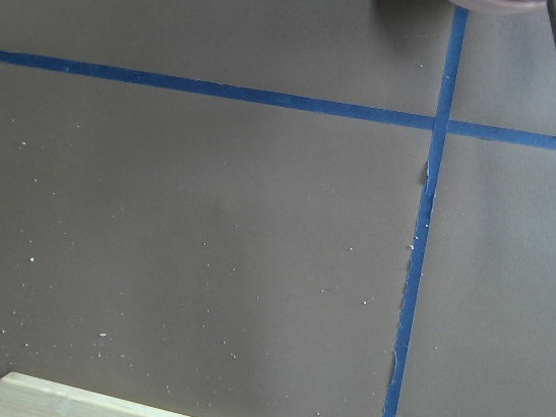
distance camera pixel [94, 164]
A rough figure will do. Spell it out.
Thirty-seven centimetres
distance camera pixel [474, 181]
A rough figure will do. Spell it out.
Thirty-five centimetres
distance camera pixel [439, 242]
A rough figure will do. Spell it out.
Thirty-six centimetres
